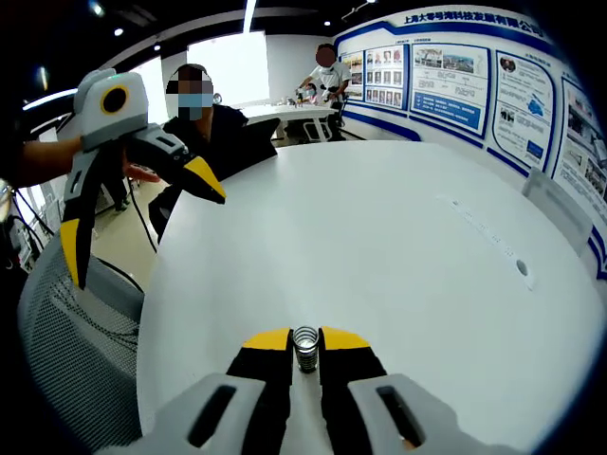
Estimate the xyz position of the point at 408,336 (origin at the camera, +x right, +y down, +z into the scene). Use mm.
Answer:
(101, 101, 163)

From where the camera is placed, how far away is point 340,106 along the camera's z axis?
2.06m

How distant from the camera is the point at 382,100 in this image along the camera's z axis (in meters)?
2.47

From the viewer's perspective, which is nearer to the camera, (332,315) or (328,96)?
(332,315)

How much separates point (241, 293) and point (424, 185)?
445mm

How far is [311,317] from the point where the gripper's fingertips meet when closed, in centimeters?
6.7

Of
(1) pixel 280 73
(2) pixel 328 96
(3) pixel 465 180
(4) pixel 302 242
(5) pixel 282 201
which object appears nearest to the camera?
(4) pixel 302 242

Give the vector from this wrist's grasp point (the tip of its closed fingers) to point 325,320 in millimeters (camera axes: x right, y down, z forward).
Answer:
(15, 24, 60)

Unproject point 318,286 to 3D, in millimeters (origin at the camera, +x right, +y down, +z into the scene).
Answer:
(13, 58, 218)

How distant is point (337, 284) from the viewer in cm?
21.9

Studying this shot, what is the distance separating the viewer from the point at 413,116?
2.04 m

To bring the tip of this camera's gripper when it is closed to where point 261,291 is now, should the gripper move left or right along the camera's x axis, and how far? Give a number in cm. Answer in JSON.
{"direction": "left", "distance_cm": 5.5}

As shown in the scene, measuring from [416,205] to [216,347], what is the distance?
38.7 centimetres

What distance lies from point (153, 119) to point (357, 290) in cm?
504.7

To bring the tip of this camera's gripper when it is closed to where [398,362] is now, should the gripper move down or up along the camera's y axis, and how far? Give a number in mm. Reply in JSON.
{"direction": "down", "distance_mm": 57}

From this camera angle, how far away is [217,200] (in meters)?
0.15

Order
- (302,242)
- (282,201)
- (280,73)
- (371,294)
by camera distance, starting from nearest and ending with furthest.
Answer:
(371,294)
(302,242)
(282,201)
(280,73)

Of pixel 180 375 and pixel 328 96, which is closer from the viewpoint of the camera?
pixel 180 375

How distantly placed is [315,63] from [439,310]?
4.89 meters

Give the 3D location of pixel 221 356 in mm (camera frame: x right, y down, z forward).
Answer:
(-82, 117, 153)

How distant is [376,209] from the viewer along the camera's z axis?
0.33 m

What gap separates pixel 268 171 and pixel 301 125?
1999 millimetres

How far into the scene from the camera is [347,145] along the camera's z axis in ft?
2.11

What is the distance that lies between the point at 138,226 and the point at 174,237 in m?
2.18

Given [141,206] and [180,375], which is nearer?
[180,375]

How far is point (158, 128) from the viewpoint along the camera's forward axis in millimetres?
144

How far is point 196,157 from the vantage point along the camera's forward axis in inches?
5.66
